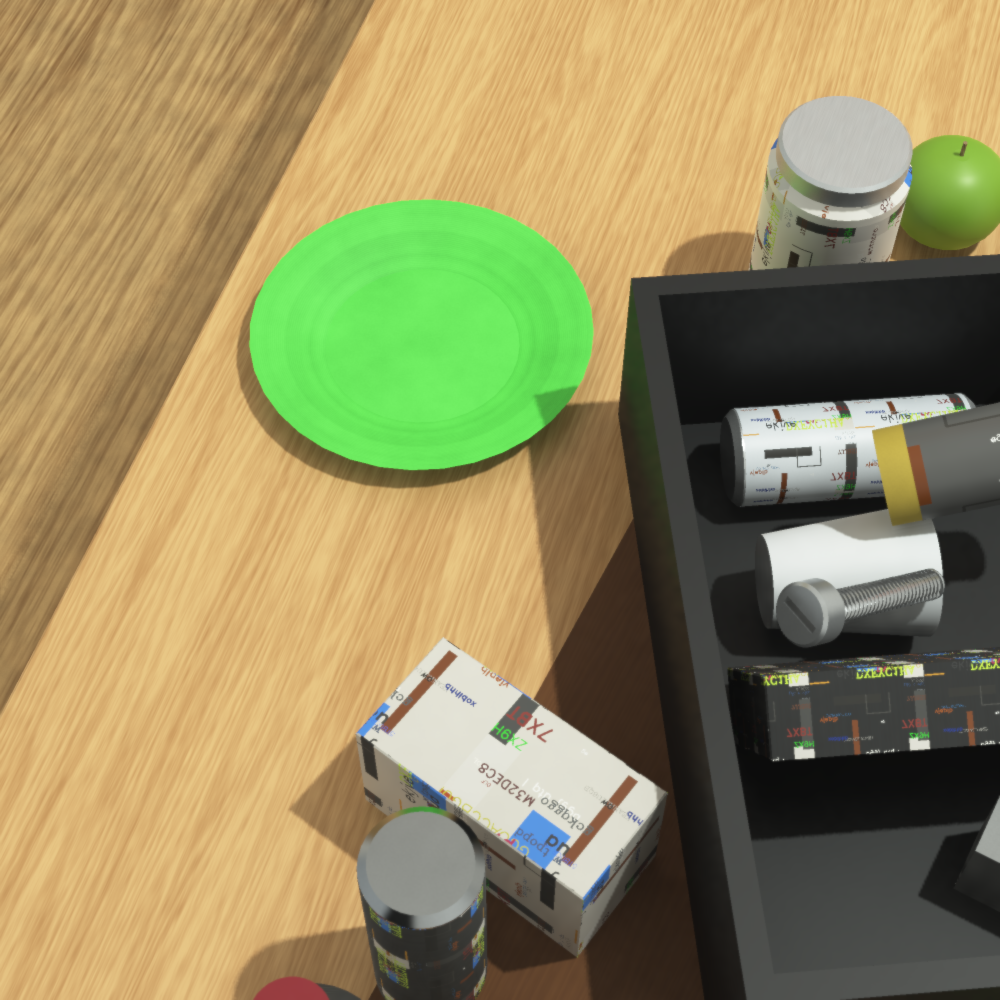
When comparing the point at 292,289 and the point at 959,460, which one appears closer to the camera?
the point at 959,460

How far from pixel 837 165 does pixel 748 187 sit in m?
0.169

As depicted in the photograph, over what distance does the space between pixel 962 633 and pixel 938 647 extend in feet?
0.053

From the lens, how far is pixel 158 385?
6.929ft

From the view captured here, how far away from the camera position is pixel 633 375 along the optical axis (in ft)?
3.073

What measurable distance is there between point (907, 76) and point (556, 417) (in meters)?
0.362

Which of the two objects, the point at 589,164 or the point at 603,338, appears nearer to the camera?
the point at 603,338

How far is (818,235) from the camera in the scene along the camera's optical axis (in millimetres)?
968

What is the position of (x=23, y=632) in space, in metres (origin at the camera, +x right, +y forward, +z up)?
(-0.516, 1.930, -0.144)

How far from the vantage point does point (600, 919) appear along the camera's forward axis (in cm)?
84.2

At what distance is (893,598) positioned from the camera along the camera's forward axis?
84.8 cm

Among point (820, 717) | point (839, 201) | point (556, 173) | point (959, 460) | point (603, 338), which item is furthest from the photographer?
point (556, 173)

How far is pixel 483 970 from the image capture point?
0.817 metres

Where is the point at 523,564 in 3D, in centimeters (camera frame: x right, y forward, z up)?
(1.3, 96.6, -3.5)

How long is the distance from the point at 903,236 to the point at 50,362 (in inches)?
51.20

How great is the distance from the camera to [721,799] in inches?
29.96

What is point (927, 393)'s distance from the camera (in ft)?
3.300
